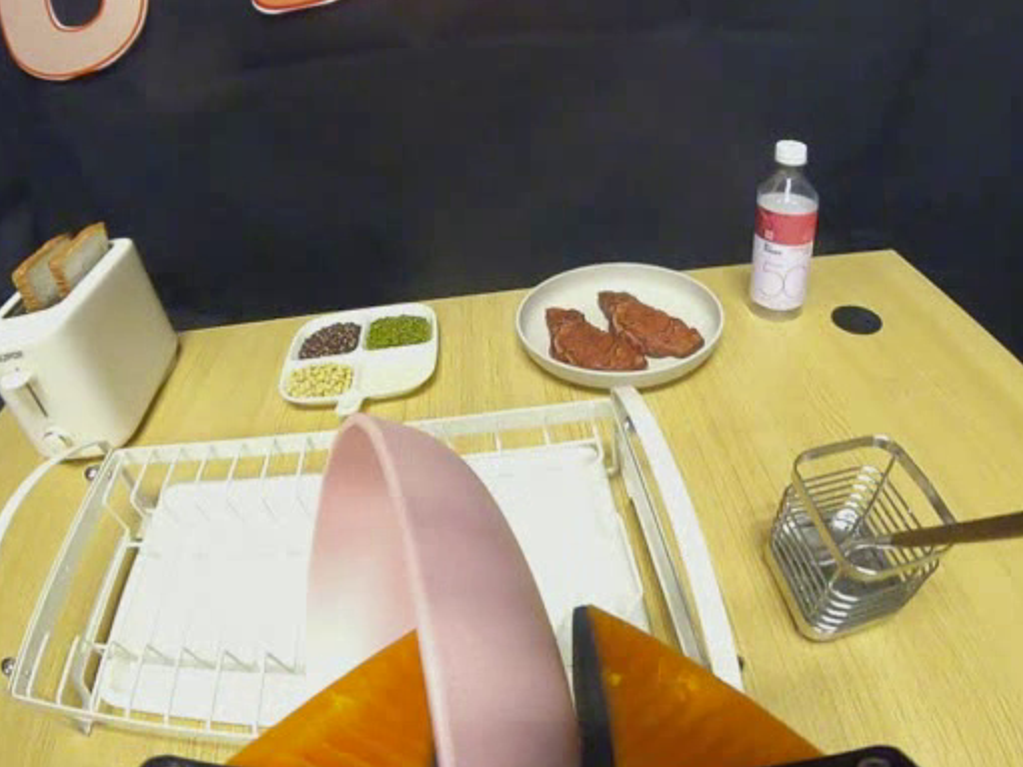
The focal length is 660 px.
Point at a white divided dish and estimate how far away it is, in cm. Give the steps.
Location: (359, 355)
Endpoints: (280, 370), (437, 349)
Apparent span = √((437 - 280)² + (370 - 349)²) = 158 px
Physical span ≈ 15.9 cm
Depth = focal length × physical span / apparent span = 660 × 15.9 / 158 = 66.4 cm
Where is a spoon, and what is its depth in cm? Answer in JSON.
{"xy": [959, 531], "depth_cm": 24.7}
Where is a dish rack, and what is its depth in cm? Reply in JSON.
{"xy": [219, 561], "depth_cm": 40.8}
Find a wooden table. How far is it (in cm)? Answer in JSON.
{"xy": [1019, 661], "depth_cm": 25.7}
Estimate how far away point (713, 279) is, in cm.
73.7
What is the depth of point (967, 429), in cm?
44.8
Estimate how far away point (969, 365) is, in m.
0.523
